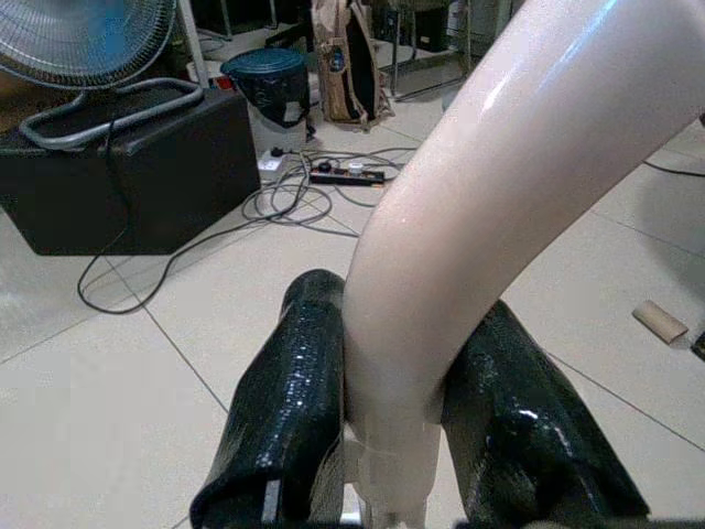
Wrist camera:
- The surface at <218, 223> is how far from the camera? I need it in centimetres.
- roughly 116.6 cm
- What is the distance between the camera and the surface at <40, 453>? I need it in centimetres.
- roughly 73.5 cm
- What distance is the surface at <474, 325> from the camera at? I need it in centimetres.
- roughly 6.7 cm
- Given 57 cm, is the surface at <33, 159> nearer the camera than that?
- no
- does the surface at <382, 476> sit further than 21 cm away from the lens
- no
